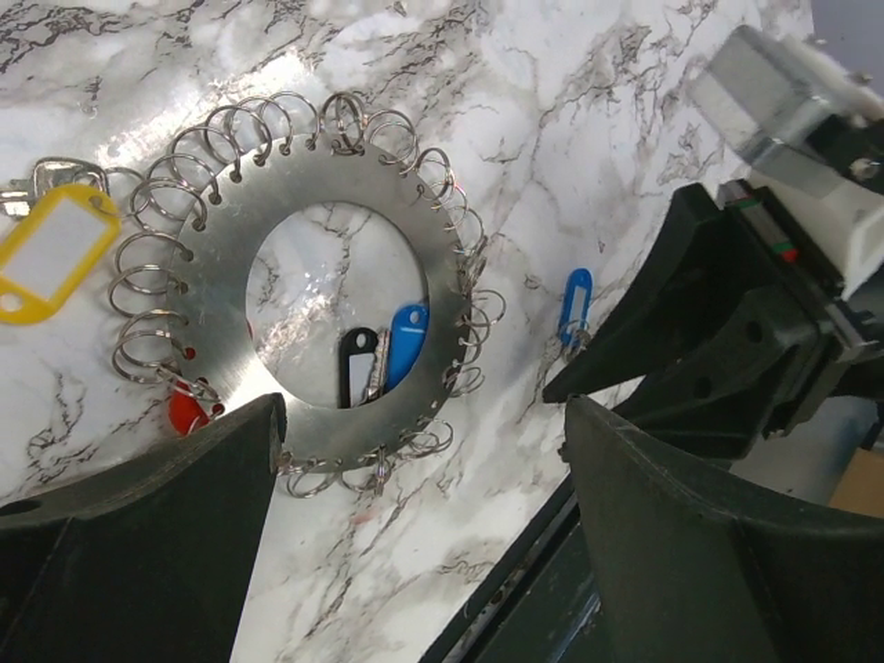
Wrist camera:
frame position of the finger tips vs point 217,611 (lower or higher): higher
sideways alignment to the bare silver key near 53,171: left: 11.6 cm
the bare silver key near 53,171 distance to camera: 16.7 cm
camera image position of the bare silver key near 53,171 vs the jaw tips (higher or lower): higher
